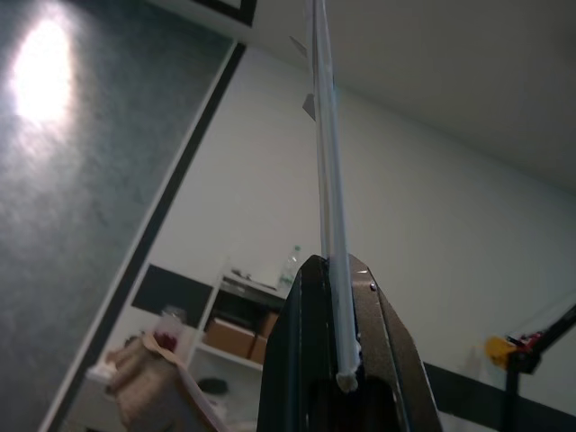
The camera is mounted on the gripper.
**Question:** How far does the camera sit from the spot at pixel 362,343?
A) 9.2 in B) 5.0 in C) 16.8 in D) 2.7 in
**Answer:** D) 2.7 in

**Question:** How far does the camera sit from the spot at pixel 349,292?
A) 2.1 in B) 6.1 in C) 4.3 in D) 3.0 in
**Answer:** D) 3.0 in

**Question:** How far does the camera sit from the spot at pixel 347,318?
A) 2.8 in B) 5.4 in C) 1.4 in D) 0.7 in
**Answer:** A) 2.8 in

